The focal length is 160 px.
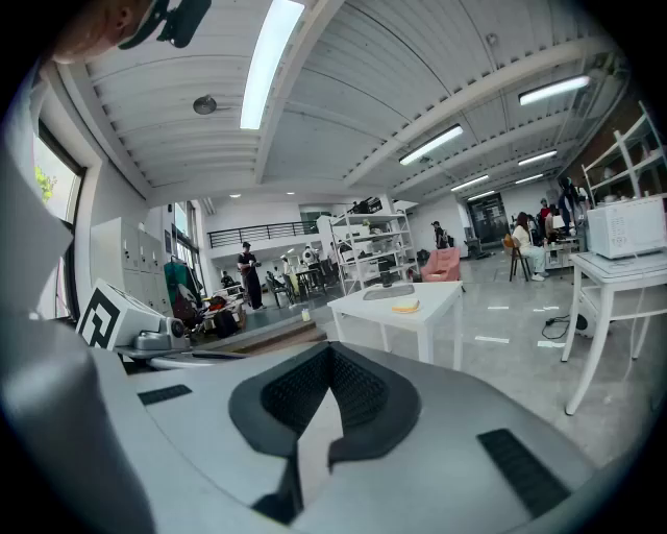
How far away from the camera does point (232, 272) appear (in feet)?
22.188

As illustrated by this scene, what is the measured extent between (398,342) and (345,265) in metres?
1.851

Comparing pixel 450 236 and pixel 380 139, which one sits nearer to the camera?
pixel 380 139

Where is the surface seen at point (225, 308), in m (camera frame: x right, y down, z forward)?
(-1.973, 0.805, 2.528)

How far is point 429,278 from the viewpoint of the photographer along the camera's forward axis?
8.291 ft

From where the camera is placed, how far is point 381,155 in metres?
2.422

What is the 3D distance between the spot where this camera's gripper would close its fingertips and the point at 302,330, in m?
2.507

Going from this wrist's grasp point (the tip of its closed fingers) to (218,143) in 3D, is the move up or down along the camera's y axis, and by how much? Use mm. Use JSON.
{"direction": "up", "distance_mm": 1634}

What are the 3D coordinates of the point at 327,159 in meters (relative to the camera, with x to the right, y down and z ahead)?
(-0.090, -1.927, 2.566)

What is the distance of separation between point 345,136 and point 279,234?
5365 millimetres

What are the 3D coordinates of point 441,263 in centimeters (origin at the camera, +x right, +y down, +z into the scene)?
(211.3, -2.3, 271.4)

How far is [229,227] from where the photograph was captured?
6.397 meters

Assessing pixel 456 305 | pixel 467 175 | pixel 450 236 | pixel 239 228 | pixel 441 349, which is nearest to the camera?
pixel 456 305

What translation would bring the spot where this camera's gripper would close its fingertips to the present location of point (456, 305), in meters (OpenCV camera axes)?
(0.828, 0.215, 0.760)

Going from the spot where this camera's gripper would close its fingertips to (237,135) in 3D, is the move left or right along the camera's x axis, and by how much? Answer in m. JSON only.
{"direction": "left", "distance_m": 1.219}

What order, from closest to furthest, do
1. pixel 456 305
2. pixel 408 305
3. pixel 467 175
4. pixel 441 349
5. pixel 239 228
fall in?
1. pixel 408 305
2. pixel 456 305
3. pixel 441 349
4. pixel 467 175
5. pixel 239 228

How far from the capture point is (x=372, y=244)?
3.532 m

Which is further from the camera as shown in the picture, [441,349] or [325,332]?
[325,332]

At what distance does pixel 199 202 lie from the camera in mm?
5490

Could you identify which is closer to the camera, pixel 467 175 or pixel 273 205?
pixel 467 175

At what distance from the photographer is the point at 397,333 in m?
1.837

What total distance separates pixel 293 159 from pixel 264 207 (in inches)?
193.75

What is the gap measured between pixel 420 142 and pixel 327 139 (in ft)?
5.772

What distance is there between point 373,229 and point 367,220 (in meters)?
0.232

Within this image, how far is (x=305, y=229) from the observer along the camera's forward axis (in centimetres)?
686.2

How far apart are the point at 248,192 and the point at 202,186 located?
0.782 meters

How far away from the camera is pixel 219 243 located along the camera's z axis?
251.33 inches
